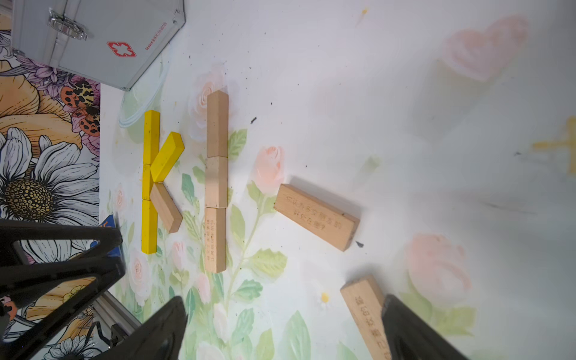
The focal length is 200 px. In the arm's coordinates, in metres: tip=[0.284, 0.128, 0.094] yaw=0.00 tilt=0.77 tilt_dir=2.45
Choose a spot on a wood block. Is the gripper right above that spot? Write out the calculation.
Wood block: pixel (334, 225)
Going straight down, the gripper lands at: (349, 252)
Error right in the picture ≈ -0.007 m
Error up in the picture ≈ 0.022 m
Picture right, in the arm's axes = (cos(yaw), sin(yaw)) = (cos(0.00), sin(0.00)) = (1.000, 0.000)
Picture up, in the arm's axes = (-sin(yaw), cos(yaw)) = (0.000, 1.000)
Move = error right · picture right + error up · picture up = -0.007 · (1.000, 0.000) + 0.022 · (0.000, 1.000) = (-0.007, 0.022) m
Goal = tip + move = (0.284, 0.128) + (-0.007, 0.022) = (0.277, 0.150) m
Distance to move = √((-0.007)² + 0.022²) = 0.023 m
Lined up (within 0.02 m)? 0.023 ≥ 0.02, so no
